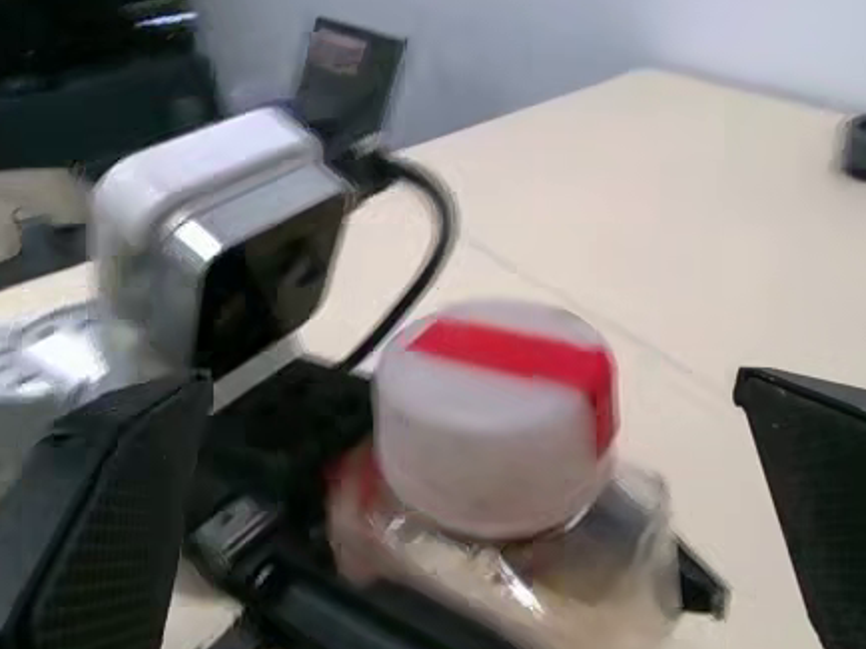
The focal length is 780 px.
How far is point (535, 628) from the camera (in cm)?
12.2
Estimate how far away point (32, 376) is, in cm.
20.0
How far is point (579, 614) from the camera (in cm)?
12.1
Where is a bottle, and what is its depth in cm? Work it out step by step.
Position in the image: (491, 498)
Edge pixels: (475, 614), (615, 364)
Size in the image = √((615 − 475)² + (614 − 364)²) = 287 px
Physical size ≈ 4.6 cm
Depth = focal length × physical size ÷ size in the image = 780 × 4.6 ÷ 287 = 12.5 cm
